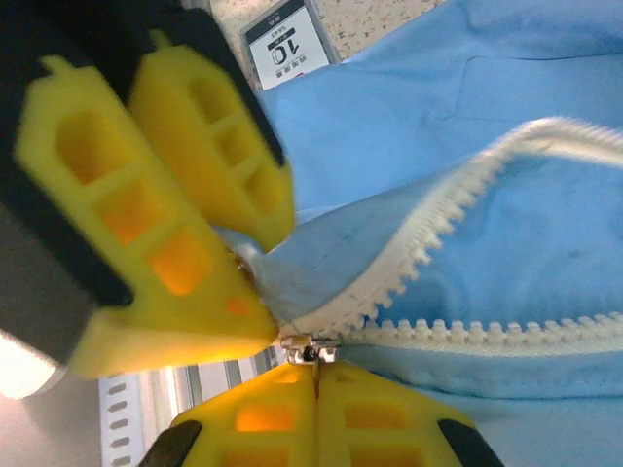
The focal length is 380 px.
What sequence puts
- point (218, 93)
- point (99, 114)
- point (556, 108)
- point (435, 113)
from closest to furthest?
point (99, 114) < point (218, 93) < point (556, 108) < point (435, 113)

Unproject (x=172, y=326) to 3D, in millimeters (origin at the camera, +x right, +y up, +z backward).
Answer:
(-23, -15, -63)

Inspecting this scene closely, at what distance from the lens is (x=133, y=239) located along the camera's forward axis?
2.48 inches

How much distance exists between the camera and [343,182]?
0.208 meters

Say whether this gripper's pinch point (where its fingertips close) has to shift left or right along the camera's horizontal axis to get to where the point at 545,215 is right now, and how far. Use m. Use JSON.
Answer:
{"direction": "right", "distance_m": 0.093}

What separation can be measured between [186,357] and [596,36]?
0.607 feet

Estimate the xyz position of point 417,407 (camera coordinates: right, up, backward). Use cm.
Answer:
(1.8, -3.0, -6.7)

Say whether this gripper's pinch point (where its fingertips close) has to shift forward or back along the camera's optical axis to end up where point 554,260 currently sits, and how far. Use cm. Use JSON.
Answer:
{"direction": "forward", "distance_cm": 5.7}

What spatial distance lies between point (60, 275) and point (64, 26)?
0.050m

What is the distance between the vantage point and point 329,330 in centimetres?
9.3

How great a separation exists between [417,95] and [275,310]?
0.154 meters

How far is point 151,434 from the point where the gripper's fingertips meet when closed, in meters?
0.191

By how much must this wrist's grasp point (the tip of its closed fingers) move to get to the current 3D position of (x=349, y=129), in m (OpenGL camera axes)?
(0.019, 0.094, -0.117)

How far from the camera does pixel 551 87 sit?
0.544 feet

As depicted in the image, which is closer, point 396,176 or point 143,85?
point 143,85

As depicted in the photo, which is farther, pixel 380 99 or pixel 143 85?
pixel 380 99

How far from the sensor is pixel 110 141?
63 mm

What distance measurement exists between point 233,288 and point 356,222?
3.4 cm

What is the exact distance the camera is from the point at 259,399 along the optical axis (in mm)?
71

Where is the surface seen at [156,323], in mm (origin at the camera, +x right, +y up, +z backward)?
(-25, -14, -61)

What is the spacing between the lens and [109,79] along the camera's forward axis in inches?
2.90

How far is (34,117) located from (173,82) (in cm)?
2.7

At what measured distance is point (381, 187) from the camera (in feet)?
0.654

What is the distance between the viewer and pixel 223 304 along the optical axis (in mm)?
74

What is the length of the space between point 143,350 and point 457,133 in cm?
17.8

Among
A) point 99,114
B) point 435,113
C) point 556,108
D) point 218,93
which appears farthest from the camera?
point 435,113
